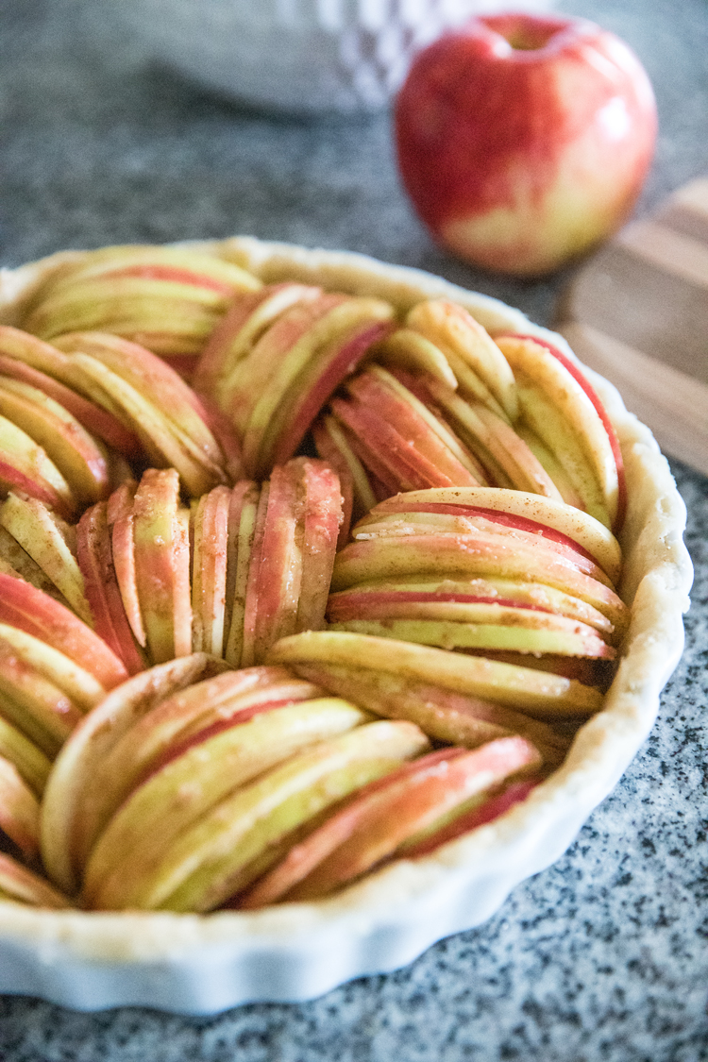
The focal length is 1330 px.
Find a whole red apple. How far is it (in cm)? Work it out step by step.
Location: (525, 139)
Opposite edges: (433, 235), (622, 42)
Size in the image = √((622 - 433)² + (235 - 42)²) = 270 px
Real size ≈ 8.4 cm
Depth = focal length × real size / size in the image = 1330 × 8.4 / 270 = 41.4 cm
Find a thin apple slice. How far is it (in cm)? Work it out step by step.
Location: (443, 669)
Opposite edges: (280, 640), (602, 701)
Size in the image = √((602 - 280)² + (701 - 640)²) = 328 px
Real size ≈ 6.8 cm
Depth = focal length × real size / size in the image = 1330 × 6.8 / 328 = 27.6 cm
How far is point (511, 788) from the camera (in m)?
0.265
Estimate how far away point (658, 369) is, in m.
0.391
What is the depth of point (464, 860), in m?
0.248
